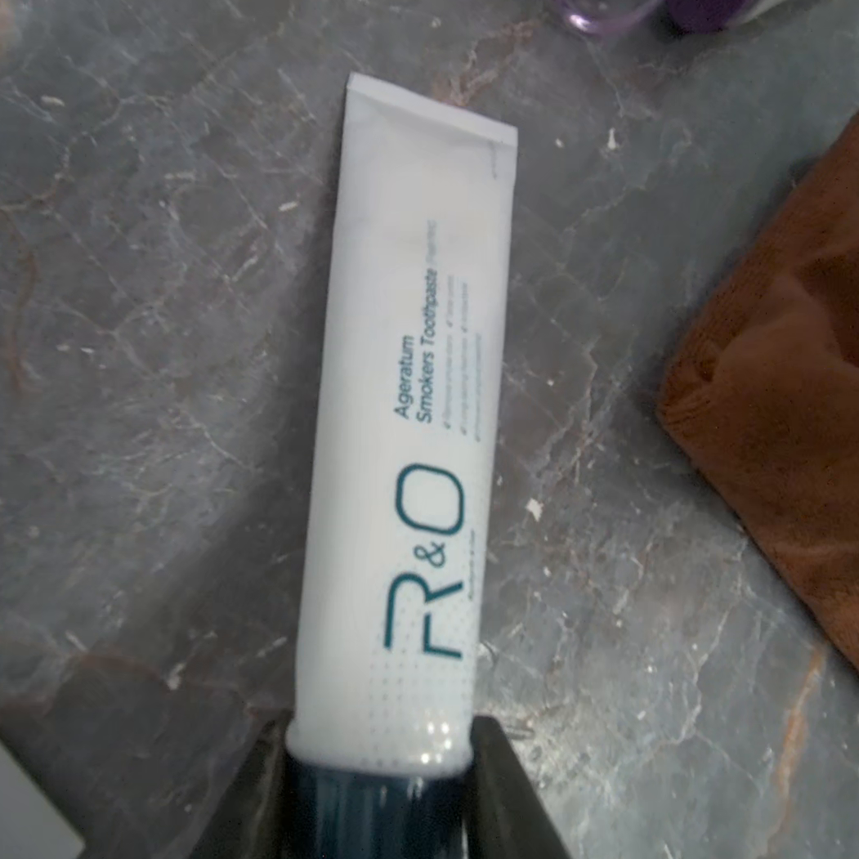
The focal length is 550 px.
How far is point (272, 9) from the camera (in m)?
0.15
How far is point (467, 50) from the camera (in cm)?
16.3
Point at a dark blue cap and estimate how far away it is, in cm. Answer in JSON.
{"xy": [372, 845], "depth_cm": 7.3}
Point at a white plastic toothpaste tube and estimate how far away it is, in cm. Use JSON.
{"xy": [421, 239], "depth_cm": 12.2}
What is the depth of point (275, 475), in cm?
12.2
